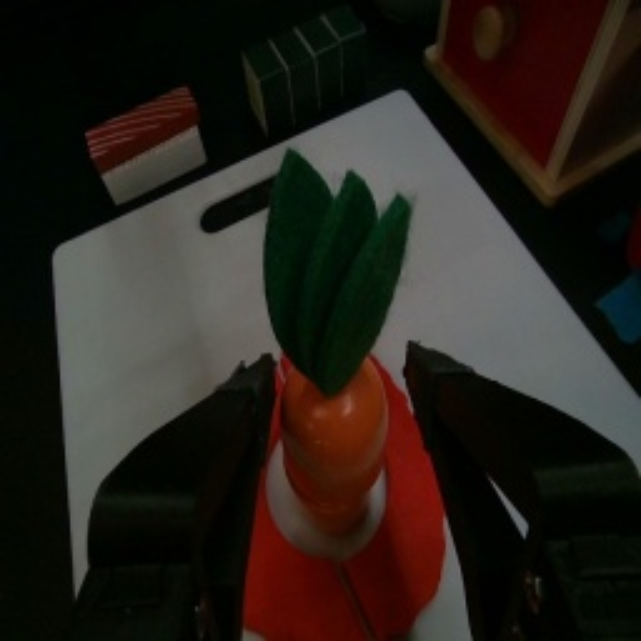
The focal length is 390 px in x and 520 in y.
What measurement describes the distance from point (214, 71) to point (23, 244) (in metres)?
0.208

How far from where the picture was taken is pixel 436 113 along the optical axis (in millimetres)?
328

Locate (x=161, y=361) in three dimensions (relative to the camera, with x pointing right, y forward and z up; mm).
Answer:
(-98, 243, -19)

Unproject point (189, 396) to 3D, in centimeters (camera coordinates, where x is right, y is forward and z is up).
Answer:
(-7.7, 23.0, -3.3)

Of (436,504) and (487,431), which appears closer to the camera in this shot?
(487,431)

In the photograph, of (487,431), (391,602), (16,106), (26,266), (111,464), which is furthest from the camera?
(16,106)

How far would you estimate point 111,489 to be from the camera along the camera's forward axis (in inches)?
2.90

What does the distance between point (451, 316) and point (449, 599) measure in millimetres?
118

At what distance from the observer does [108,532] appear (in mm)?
70

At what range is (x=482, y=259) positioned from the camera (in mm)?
257

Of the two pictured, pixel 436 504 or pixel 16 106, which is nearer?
pixel 436 504

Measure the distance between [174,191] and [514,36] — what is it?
0.846 feet

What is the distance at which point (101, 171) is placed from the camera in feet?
0.956

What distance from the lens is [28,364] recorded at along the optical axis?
0.252 meters

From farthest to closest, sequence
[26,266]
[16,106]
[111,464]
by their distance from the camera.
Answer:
[16,106] > [26,266] > [111,464]

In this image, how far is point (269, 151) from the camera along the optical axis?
32.0 cm

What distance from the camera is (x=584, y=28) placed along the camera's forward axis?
0.213 m

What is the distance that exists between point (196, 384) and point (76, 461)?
72 mm

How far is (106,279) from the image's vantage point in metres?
0.278

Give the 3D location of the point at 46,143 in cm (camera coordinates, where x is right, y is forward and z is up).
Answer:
(-25.5, 36.2, 12.4)

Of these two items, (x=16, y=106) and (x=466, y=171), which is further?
(x=16, y=106)

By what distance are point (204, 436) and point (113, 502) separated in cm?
2.2

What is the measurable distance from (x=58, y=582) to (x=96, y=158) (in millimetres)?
211
